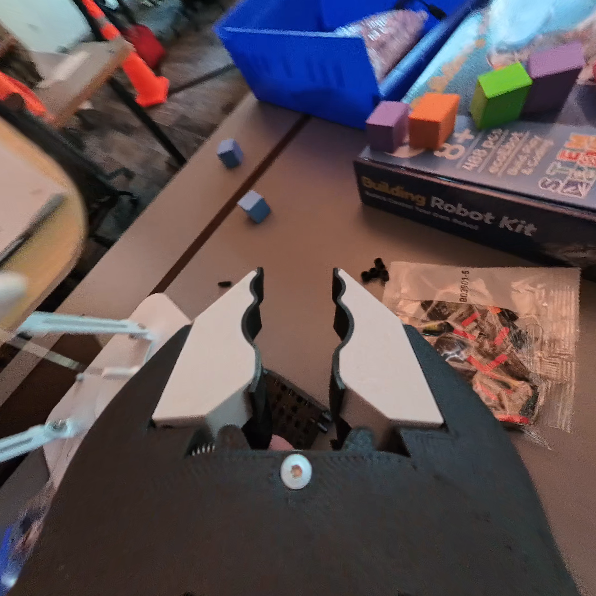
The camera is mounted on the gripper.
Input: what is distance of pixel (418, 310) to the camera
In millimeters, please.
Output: about 210 millimeters
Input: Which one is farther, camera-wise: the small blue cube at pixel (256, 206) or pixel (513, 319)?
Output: the small blue cube at pixel (256, 206)
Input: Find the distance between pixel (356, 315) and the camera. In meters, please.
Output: about 0.097 meters
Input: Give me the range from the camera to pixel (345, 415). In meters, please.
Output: about 0.072 meters
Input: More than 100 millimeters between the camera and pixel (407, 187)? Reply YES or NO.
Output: YES
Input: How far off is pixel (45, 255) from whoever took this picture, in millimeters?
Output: about 144 millimeters
